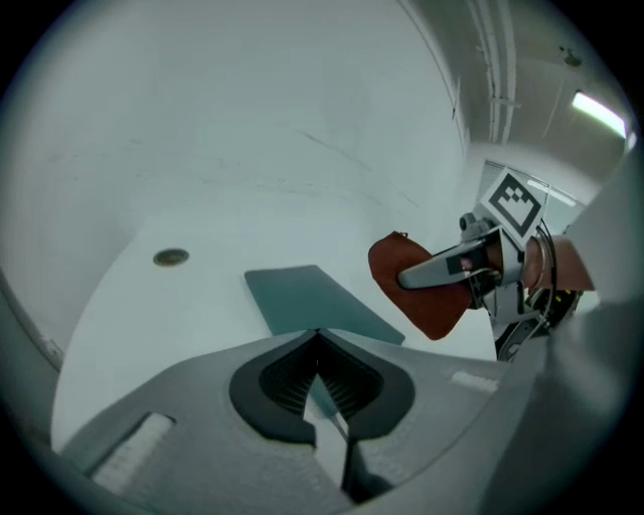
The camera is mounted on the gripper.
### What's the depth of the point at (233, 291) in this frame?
about 20.3 centimeters

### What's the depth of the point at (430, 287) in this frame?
about 15.0 centimeters

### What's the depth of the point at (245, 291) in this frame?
about 21.1 centimeters

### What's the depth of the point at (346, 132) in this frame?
about 40.7 centimeters

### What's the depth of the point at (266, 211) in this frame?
about 39.0 centimeters

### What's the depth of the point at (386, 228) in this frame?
about 80.0 centimeters

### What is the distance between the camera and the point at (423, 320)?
about 15.4 centimeters

